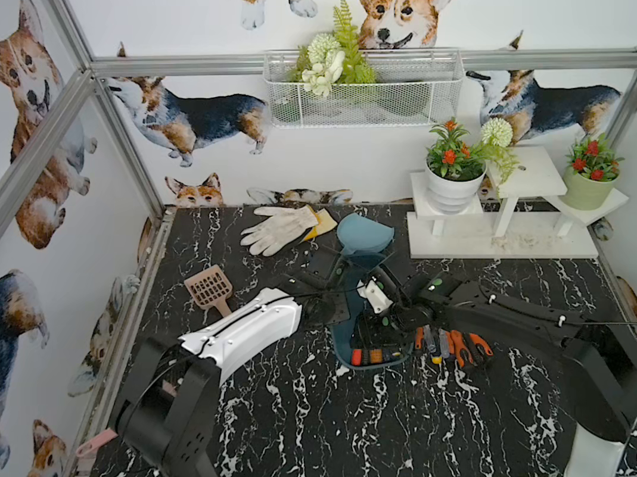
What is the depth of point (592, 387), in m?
0.475
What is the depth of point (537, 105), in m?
1.069
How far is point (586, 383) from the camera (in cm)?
47.8
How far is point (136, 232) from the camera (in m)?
1.196
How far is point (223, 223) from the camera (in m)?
1.204
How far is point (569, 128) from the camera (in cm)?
110.7
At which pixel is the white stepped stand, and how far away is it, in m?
(522, 210), 1.239 m
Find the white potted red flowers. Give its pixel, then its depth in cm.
(454, 167), 88.8 cm
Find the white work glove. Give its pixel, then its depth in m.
(281, 226), 1.170 m
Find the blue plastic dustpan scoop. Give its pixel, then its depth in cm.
(356, 234), 117.8 cm
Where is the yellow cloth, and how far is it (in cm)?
(325, 223), 118.6 cm
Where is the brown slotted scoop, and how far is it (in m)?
(211, 287), 1.072 m
